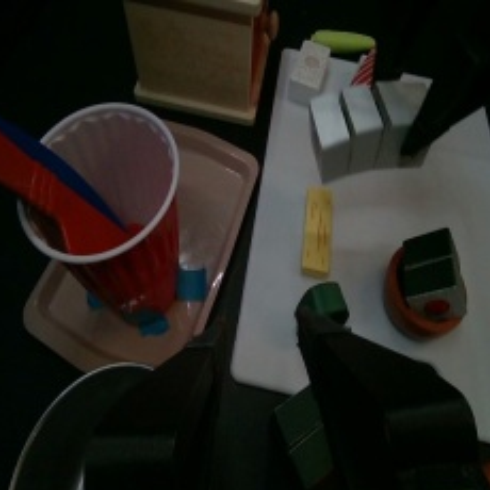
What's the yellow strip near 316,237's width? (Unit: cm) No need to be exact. 2 cm wide.
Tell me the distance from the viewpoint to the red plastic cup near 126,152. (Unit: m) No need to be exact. Close to 0.19 m.
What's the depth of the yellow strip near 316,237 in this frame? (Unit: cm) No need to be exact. I'd say 24 cm.
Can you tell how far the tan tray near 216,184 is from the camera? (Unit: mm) The depth is 261 mm.
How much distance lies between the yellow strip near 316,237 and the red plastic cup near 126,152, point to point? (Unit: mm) It comes to 131 mm.
